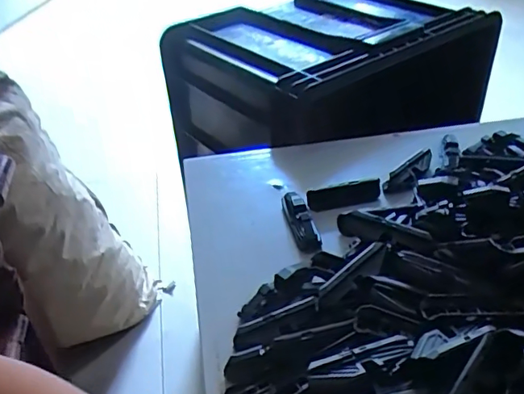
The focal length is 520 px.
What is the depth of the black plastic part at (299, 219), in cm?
46.9
